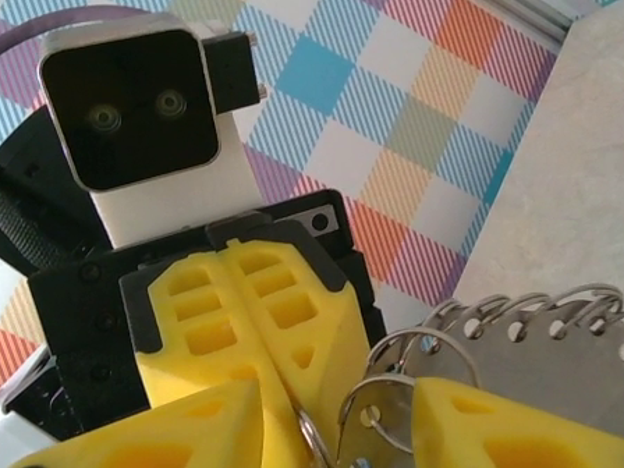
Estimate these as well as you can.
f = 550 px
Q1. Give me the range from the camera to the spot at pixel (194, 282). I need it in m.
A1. around 0.141 meters

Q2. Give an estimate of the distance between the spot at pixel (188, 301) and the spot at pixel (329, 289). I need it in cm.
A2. around 3.3 centimeters

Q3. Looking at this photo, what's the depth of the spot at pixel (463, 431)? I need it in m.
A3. around 0.072 meters

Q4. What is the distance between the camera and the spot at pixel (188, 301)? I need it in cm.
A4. around 13.1 centimeters

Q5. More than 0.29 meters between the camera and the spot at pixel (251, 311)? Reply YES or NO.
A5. NO

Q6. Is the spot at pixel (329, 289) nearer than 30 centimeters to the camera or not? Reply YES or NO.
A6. YES

